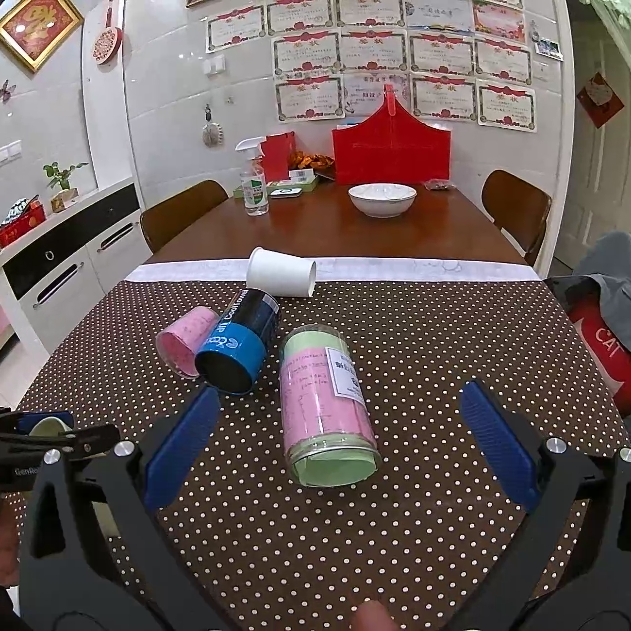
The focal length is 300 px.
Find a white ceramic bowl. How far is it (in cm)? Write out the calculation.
Position in the image: (377, 200)
Edge pixels: (352, 200), (413, 200)
Size in the image = 413 - 352 = 61 px
True size ≈ 14.7 cm
Distance = focal length · true size / size in the image = 300 · 14.7 / 61 = 72.3 cm
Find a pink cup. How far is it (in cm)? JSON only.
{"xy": [178, 344], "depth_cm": 29.7}
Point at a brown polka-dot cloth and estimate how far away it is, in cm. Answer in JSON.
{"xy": [280, 551], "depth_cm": 16.3}
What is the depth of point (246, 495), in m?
0.20
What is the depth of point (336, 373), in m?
0.23
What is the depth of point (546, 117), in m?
0.91
